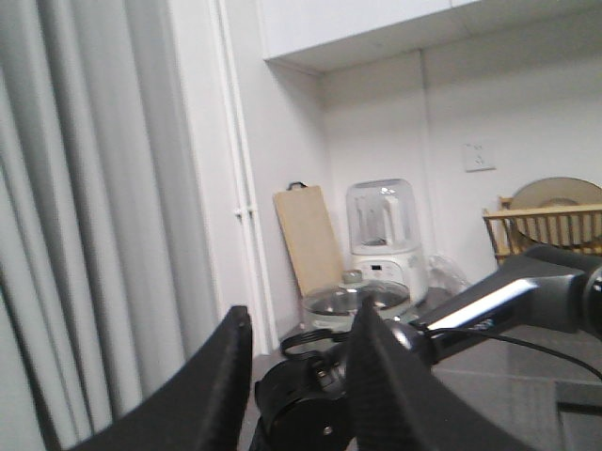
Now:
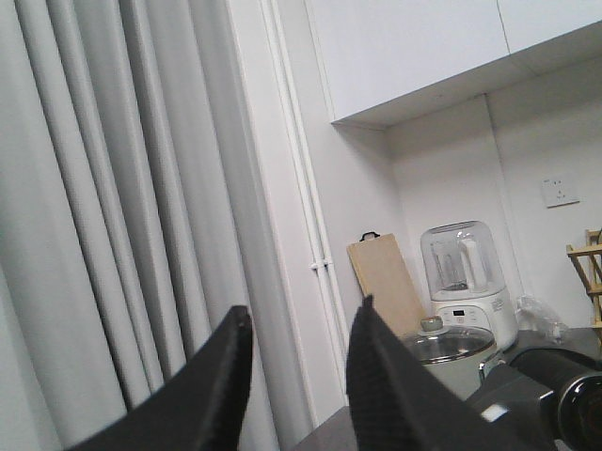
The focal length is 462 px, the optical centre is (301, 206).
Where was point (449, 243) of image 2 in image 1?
[372, 199]
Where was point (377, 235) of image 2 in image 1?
[304, 186]
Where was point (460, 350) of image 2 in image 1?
[377, 304]
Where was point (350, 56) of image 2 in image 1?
out of view
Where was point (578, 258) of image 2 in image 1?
[491, 222]
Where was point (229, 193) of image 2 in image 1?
[148, 124]
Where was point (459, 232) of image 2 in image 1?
[383, 189]
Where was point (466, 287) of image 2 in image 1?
[384, 242]
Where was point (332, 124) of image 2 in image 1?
[265, 61]
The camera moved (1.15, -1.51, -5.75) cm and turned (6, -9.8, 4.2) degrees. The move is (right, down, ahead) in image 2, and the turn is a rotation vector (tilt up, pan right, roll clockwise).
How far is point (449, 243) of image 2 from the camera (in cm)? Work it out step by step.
Match in image 1: (372, 199)
Lens distortion: small
Without the rotation = (372, 199) rotated by (-6, 9.8, -4.2) degrees = (457, 240)
Parallax in x = 457 - 449 = 8 px, too small to triangulate
Estimated depth ≈ 135.0 cm
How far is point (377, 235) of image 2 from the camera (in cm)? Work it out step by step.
Match in image 1: (304, 186)
Lens distortion: small
Without the rotation = (304, 186) rotated by (-6, 9.8, -4.2) degrees = (384, 231)
Parallax in x = 384 - 377 = 7 px, too small to triangulate
Estimated depth ≈ 143.5 cm
